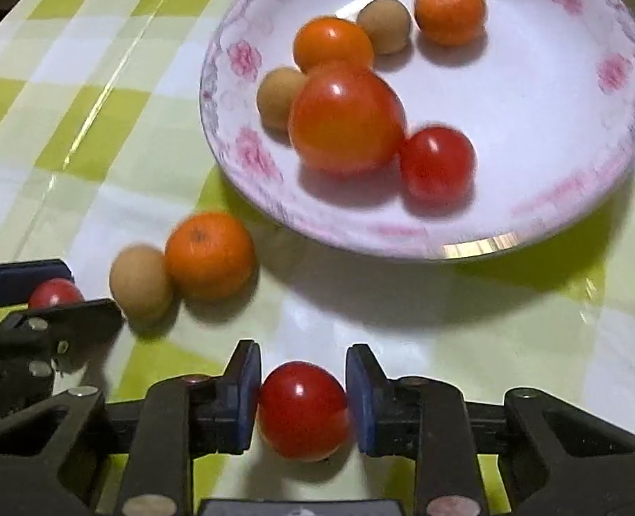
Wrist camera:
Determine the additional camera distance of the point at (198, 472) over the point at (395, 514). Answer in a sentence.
The distance from the camera to the point at (198, 472) minus the distance to the point at (395, 514) comes out to 122 mm.
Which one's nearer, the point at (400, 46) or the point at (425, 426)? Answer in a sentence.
Weighing the point at (400, 46) against the point at (425, 426) for camera distance, the nearer is the point at (425, 426).
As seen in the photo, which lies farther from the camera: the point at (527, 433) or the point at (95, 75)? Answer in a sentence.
Out of the point at (527, 433) and the point at (95, 75), the one further from the camera is the point at (95, 75).
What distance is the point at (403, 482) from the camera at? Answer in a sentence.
Along the camera's viewing axis, the point at (403, 482) is 164 mm out.
